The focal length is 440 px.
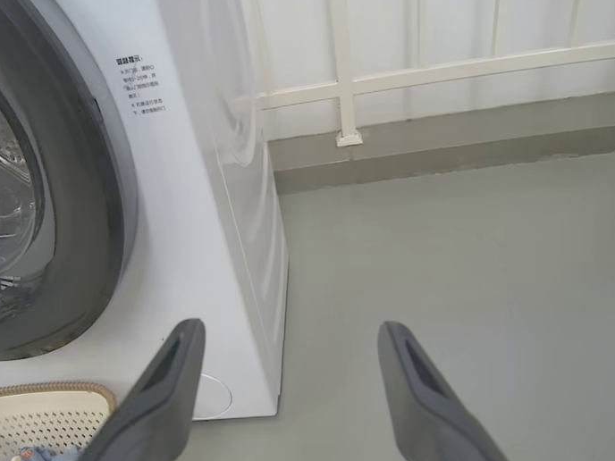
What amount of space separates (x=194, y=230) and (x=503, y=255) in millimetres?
648

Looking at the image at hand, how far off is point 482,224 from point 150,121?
0.78 metres

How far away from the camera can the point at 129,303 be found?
0.48m

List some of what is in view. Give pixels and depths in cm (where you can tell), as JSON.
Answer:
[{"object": "white railing", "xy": [509, 55], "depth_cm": 112.5}, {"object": "white side panel", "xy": [242, 164]}]

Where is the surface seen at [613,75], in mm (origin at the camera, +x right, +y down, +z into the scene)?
(839, -425, 1267)

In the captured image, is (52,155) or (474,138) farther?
(474,138)

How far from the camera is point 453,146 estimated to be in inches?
46.42

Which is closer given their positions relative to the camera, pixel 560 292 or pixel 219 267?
pixel 219 267

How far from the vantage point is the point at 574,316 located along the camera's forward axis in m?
0.70

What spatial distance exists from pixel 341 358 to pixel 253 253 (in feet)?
0.85

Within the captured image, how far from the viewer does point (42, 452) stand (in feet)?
1.84

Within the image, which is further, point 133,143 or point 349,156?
point 349,156

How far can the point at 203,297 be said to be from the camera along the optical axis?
1.538 ft

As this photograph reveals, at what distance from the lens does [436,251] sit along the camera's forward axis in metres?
0.90

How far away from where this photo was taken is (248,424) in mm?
602

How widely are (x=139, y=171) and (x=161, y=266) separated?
107mm

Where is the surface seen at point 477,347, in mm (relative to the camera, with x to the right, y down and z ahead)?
(256, 178, 669)

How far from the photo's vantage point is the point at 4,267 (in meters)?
0.45
